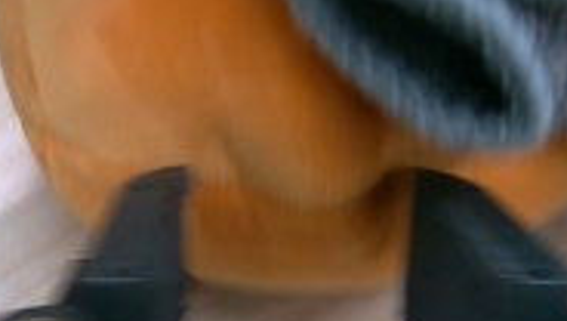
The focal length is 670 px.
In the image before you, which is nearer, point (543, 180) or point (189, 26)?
point (189, 26)

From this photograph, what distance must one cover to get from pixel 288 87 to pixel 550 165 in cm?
4.8

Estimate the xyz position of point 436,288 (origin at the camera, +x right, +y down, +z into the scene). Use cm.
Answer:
(2.0, 1.7, 8.7)

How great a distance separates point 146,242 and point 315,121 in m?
0.027

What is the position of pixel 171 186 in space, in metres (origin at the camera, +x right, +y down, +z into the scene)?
(-0.015, 0.004, 0.090)

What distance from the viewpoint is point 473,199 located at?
0.090m

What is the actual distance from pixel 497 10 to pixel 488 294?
0.036 metres

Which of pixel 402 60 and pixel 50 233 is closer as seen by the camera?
pixel 402 60

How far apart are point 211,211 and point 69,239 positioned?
0.249ft

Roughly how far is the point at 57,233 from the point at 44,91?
73 mm

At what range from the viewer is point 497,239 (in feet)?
0.266

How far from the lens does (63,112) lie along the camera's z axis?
0.308 feet

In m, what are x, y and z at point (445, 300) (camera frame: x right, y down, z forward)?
(0.020, 0.018, 0.085)

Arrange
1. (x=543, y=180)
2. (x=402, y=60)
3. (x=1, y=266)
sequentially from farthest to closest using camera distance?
1. (x=1, y=266)
2. (x=543, y=180)
3. (x=402, y=60)

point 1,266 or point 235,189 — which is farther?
point 1,266

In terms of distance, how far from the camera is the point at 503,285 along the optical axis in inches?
2.87

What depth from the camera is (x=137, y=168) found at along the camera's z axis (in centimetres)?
9.5

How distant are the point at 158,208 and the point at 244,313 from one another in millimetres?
79

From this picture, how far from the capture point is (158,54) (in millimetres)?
88

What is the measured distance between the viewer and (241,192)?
0.093 m

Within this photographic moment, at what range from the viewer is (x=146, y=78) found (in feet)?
0.291

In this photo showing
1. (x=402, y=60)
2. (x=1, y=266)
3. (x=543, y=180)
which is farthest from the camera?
(x=1, y=266)

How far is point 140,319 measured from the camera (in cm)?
7.0
